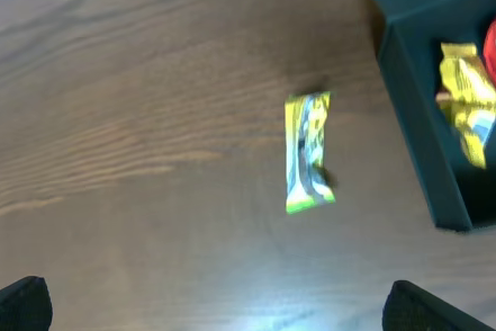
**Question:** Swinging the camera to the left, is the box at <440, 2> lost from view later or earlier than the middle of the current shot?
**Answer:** earlier

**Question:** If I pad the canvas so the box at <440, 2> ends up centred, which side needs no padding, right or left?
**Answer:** left

